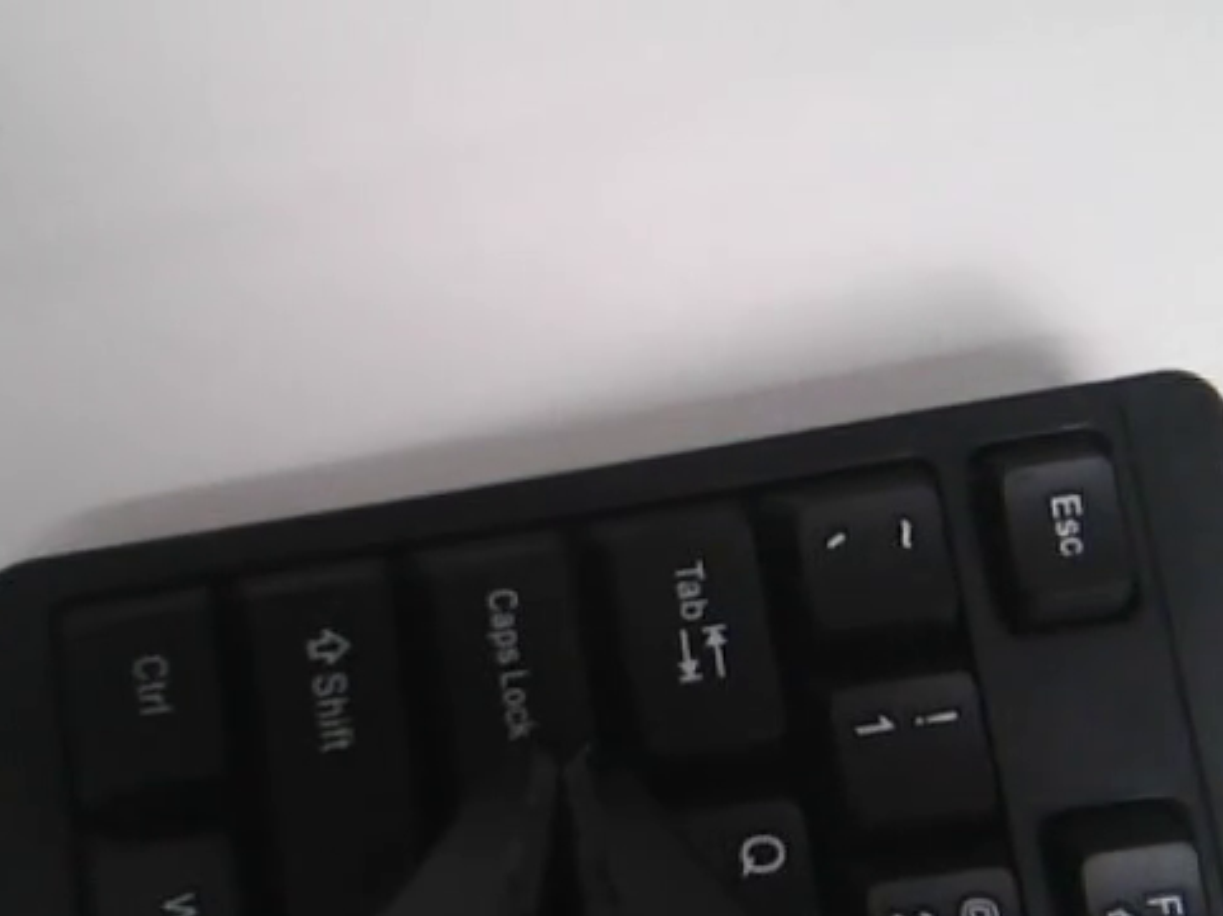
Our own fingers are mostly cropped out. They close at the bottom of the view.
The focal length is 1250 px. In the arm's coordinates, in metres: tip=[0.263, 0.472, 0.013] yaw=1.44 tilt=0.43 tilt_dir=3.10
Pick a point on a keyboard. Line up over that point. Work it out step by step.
Keyboard: at (937, 671)
Where the gripper would land: (561, 859)
Offset right in the picture ≈ 0.038 m
Offset up in the picture ≈ 0.024 m
Picture right, in the arm's axes = (cos(yaw), sin(yaw)) = (cos(1.44), sin(1.44)) = (0.130, 0.991)
Picture up, in the arm's axes = (-sin(yaw), cos(yaw)) = (-0.991, 0.130)
Move = offset right × picture right + offset up × picture up = 0.038 × (0.130, 0.991) + 0.024 × (-0.991, 0.130) = (-0.019, 0.041) m
Target = tip + move = (0.263, 0.472) + (-0.019, 0.041) = (0.244, 0.513) m
Distance to move = √((-0.019)² + 0.041²) = 0.045 m
Lined up before moving (within 0.02 m)? 0.045 ≥ 0.02, so no
